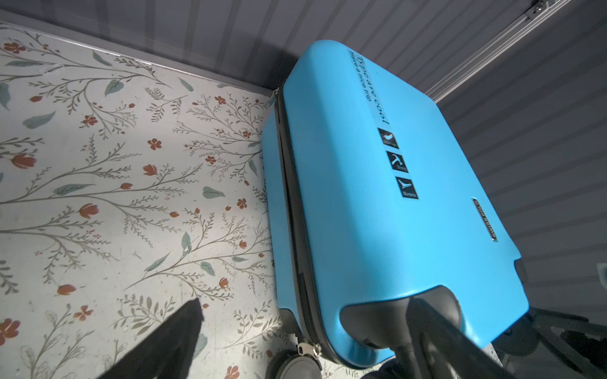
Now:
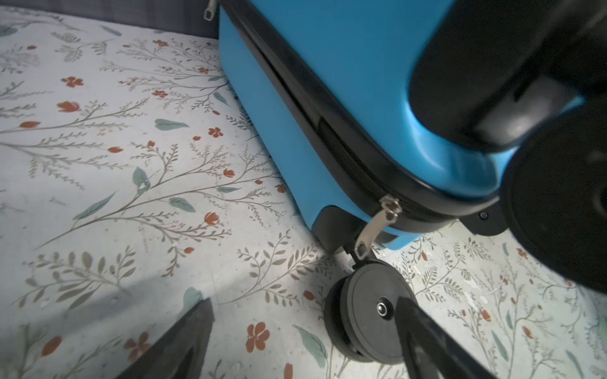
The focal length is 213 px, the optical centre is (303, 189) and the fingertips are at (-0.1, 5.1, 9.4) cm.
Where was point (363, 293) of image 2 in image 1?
[292, 374]
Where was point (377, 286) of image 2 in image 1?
[302, 373]
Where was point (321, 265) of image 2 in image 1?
[283, 333]
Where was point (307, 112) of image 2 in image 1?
[297, 259]
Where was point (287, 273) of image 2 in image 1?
[260, 335]
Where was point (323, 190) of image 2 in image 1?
[290, 300]
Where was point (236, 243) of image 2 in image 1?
[234, 306]
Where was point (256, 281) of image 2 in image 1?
[240, 337]
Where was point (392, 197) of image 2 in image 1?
[319, 346]
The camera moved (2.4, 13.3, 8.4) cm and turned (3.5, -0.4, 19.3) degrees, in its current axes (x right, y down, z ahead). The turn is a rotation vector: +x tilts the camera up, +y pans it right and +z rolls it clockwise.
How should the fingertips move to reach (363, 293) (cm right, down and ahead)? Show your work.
Same point in image 1: (292, 374)
Lens distortion: small, but non-square pixels can throw off triangulation
Estimated depth ≈ 14.4 cm
Right of the camera ≈ 4.0 cm
Down from the camera ≈ 6.6 cm
Offset = (right, down, depth) - fingertips = (4.0, 6.6, 14.4) - (-0.1, 5.1, 9.4) = (4.1, 1.5, 5.0) cm
Would closing now pinch that exact spot? no
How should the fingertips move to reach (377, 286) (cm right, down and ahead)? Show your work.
Same point in image 1: (302, 373)
Lens distortion: small, but non-square pixels can throw off triangulation
Estimated depth ≈ 15.0 cm
Right of the camera ≈ 5.2 cm
Down from the camera ≈ 6.4 cm
Offset = (right, down, depth) - fingertips = (5.2, 6.4, 15.0) - (-0.1, 5.1, 9.4) = (5.3, 1.3, 5.6) cm
Would closing now pinch that exact spot? no
